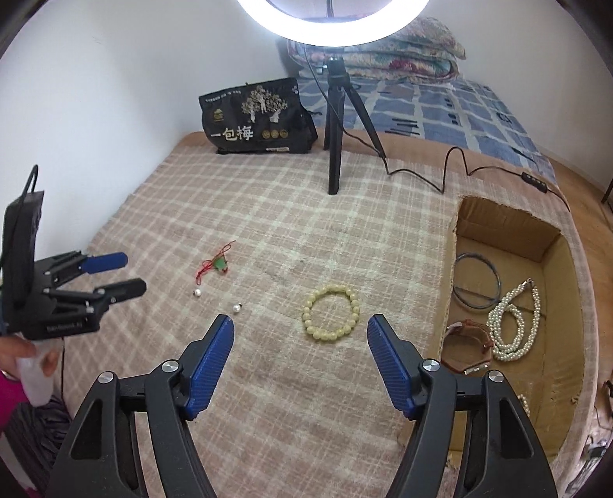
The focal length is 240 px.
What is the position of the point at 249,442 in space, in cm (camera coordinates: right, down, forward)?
(-5.1, 17.7, 16.3)

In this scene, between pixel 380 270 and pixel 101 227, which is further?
pixel 101 227

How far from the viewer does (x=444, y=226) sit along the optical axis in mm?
278

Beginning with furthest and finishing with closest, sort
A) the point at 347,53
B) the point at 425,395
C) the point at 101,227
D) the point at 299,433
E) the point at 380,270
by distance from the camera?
the point at 347,53 → the point at 101,227 → the point at 380,270 → the point at 299,433 → the point at 425,395

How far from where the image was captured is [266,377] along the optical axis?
0.202m

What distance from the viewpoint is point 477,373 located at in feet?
0.490

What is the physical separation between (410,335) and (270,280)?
0.162 meters

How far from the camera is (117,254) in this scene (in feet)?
0.685

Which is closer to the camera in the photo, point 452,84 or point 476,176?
point 476,176

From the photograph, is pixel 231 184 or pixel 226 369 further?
pixel 231 184

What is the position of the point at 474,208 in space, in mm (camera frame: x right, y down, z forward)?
(195, -48, 226)

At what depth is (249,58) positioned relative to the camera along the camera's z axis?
0.683 m

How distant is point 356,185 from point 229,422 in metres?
0.344

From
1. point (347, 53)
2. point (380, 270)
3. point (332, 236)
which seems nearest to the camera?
point (380, 270)

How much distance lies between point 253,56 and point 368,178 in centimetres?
78.3

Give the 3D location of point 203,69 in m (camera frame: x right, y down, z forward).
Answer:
(-0.312, -0.560, 0.539)

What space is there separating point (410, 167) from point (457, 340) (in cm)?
28.4

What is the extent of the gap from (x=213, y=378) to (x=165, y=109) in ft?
2.258

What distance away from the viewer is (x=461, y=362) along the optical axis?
0.173 m

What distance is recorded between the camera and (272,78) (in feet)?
2.782

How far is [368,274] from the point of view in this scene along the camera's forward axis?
0.836 feet

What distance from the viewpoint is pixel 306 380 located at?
0.643 feet

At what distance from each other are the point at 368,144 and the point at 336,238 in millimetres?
234
